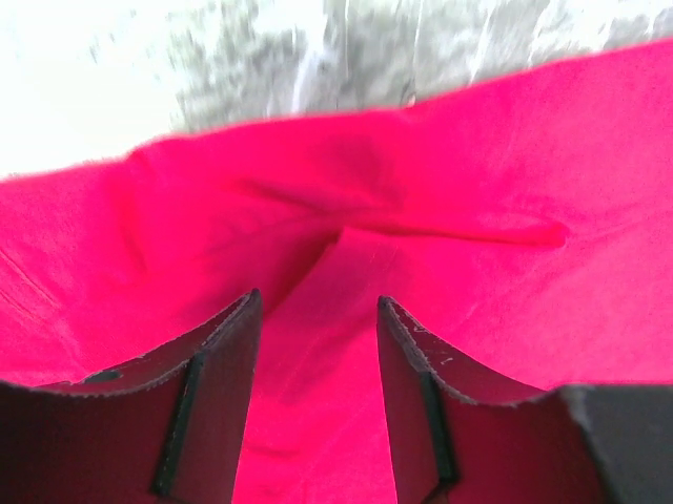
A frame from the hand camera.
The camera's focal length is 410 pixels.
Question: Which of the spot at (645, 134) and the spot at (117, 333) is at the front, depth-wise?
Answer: The spot at (117, 333).

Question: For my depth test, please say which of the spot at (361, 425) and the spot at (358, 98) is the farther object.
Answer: The spot at (361, 425).

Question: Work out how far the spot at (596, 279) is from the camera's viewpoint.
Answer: 8.5 inches.

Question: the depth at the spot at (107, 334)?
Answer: 5.2 inches.

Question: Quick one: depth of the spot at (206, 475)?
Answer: 3.5 inches.

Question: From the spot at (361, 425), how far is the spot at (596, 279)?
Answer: 5.7 inches.

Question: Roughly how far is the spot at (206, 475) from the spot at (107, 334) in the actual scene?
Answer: 2.6 inches.

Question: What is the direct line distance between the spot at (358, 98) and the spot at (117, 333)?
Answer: 4.7 inches.

